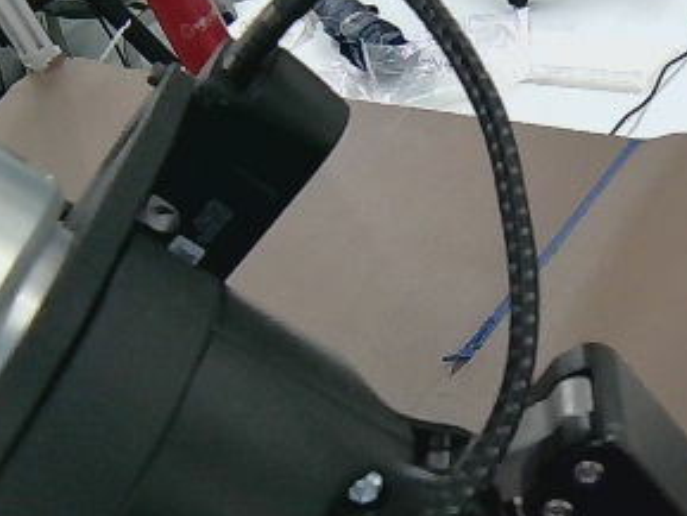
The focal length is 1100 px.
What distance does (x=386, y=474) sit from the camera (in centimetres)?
22.8

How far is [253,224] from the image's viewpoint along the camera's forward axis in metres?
0.297

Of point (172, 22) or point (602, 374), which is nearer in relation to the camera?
point (602, 374)

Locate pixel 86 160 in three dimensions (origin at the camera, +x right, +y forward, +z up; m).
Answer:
(-0.249, 1.144, 0.094)

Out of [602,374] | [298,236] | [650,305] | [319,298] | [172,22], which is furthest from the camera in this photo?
[172,22]

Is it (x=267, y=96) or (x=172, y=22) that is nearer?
(x=267, y=96)

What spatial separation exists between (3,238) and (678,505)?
0.145m

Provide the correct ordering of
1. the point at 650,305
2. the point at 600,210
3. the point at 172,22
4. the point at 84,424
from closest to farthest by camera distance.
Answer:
the point at 84,424 < the point at 650,305 < the point at 600,210 < the point at 172,22

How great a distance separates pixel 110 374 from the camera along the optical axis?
0.211 m

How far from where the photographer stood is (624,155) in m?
0.813

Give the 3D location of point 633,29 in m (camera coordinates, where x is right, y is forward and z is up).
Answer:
(0.302, 1.144, 0.239)

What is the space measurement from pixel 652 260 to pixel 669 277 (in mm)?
22

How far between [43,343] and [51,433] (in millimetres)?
16

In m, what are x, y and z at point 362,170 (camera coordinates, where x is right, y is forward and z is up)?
(0.017, 0.938, 0.073)

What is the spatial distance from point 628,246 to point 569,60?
0.451 metres

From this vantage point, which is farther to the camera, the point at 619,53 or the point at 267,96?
the point at 619,53

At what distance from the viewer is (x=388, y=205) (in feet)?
2.901

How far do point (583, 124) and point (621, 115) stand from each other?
0.122ft

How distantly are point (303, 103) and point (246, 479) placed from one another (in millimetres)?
105

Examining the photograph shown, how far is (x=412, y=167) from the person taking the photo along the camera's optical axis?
2.995 feet

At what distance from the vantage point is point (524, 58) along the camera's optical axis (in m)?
1.158

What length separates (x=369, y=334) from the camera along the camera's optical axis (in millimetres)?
774

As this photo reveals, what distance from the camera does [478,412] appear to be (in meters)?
0.676
